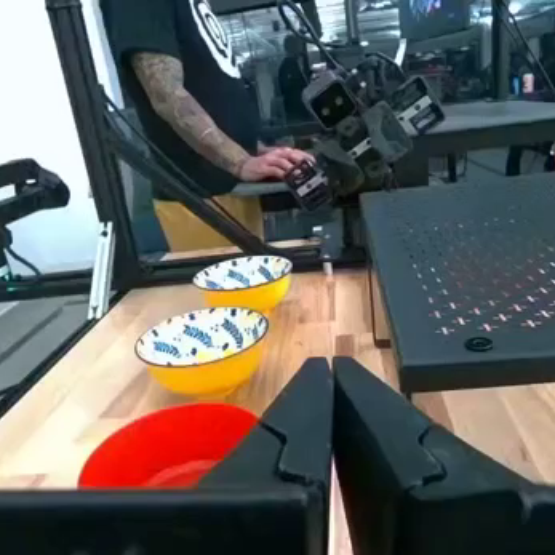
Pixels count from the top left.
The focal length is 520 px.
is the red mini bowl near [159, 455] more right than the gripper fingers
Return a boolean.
false
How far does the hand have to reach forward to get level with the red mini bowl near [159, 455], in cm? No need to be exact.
21 cm in the pointing direction.
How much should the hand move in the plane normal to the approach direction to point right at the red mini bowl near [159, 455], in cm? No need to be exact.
It's 10 cm left and 19 cm down.
